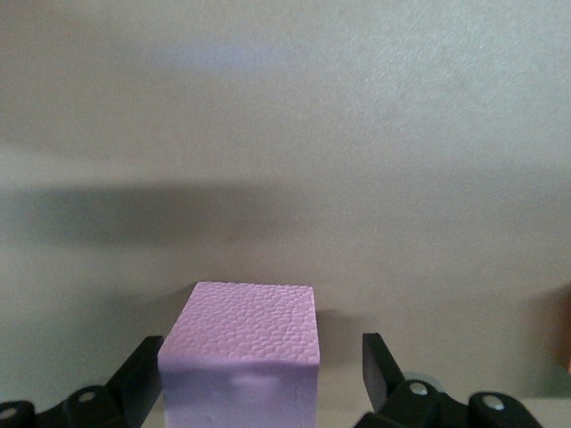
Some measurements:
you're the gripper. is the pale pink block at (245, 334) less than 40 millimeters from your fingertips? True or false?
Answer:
true
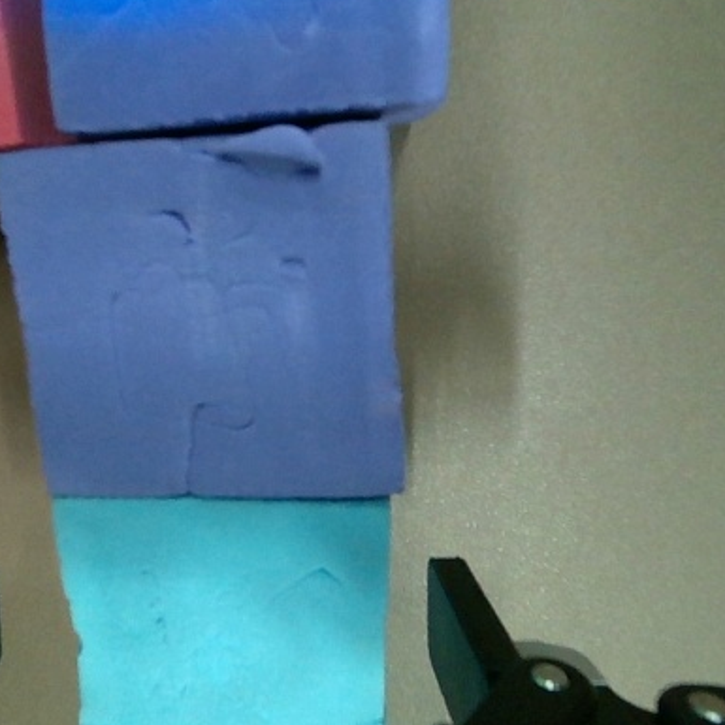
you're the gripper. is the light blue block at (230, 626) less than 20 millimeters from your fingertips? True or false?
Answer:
false
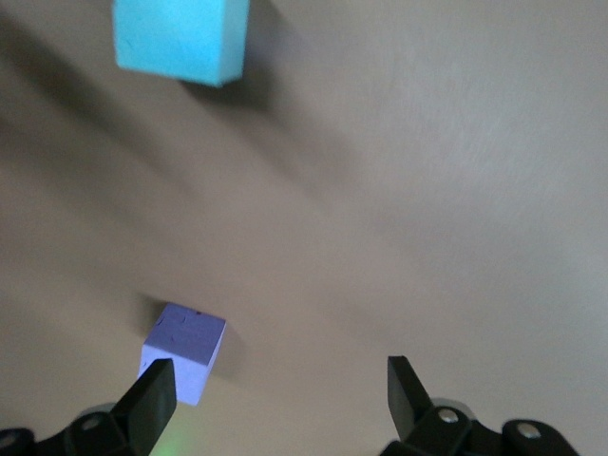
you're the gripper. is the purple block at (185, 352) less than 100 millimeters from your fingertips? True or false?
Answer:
false
